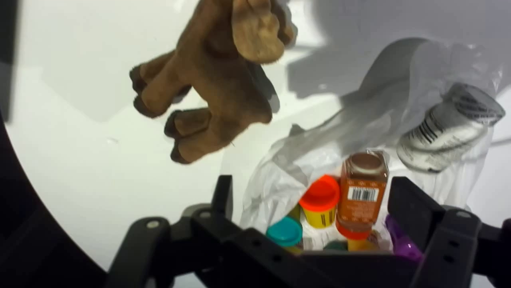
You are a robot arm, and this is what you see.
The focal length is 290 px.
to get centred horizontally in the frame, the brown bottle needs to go left.
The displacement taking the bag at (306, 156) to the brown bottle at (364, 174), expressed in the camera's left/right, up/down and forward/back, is 62 mm to the right, 19 mm down and 1 mm forward.
